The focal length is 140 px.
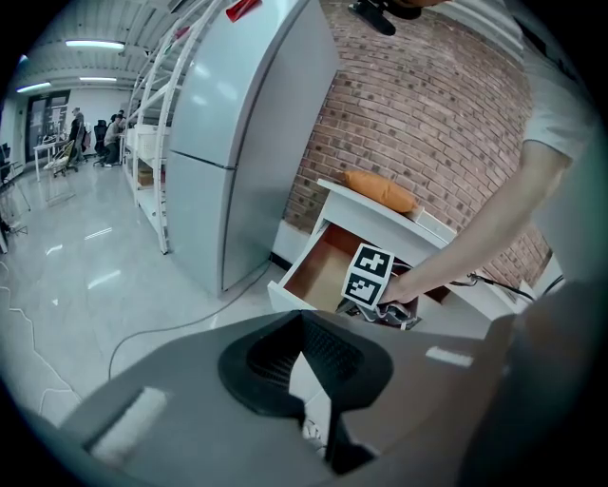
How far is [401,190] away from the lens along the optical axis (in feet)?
1.91

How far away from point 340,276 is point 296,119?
27.88 inches

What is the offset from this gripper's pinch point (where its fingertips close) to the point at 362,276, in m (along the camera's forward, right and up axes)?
(0.102, 0.090, -0.002)

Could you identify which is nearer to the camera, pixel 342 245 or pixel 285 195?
pixel 342 245

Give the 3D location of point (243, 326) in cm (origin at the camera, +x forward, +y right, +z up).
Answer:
(7.7, -3.4, -5.2)

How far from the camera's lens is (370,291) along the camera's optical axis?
0.21 metres

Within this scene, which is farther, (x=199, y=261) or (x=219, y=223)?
(x=199, y=261)

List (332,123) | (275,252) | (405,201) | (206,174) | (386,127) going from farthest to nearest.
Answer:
(275,252) > (332,123) > (386,127) > (405,201) > (206,174)

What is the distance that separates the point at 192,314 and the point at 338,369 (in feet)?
2.90

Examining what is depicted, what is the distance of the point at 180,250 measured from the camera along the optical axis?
2.352ft

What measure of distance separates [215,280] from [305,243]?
0.63m

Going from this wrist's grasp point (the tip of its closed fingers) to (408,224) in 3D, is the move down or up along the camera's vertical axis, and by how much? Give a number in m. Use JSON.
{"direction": "up", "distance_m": 0.086}

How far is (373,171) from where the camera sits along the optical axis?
0.73 m

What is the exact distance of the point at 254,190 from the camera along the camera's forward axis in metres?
0.59

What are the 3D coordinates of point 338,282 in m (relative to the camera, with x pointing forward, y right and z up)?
(0.419, 0.117, -0.127)

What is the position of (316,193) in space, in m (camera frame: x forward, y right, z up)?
(0.916, 0.109, 0.314)

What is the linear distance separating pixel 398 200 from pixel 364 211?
42.6 centimetres

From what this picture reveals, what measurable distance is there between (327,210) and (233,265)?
0.59 metres

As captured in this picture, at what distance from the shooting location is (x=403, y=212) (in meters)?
0.65

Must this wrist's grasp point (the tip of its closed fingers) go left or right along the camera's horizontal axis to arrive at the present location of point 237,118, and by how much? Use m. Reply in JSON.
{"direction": "left", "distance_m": 0.189}

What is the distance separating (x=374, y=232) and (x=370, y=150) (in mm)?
661

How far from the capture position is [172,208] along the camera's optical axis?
61.4cm

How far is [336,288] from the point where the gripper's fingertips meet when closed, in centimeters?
32.6

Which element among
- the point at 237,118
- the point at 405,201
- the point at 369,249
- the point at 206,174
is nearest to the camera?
the point at 369,249

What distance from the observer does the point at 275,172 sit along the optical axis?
65.3cm

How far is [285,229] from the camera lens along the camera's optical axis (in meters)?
1.06

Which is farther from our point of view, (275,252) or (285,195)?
(275,252)
